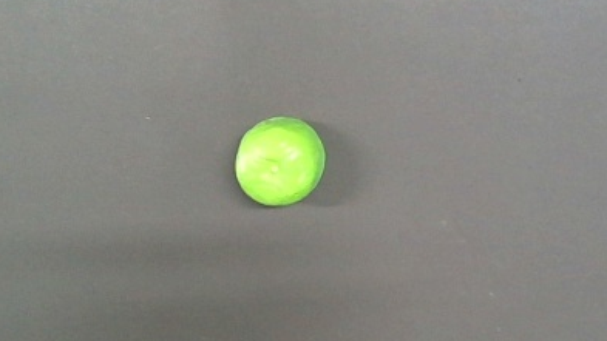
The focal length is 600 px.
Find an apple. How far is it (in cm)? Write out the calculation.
Pixel: (280, 161)
Opposite edges: (235, 161), (325, 161)
Span in pixels = 325 - 235 = 90 px
True span ~ 7.6 cm
Depth = focal length * true span / span in pixels = 600 * 7.6 / 90 = 50.7 cm
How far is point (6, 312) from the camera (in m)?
0.60
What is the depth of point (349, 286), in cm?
58.8
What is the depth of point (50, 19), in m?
0.53
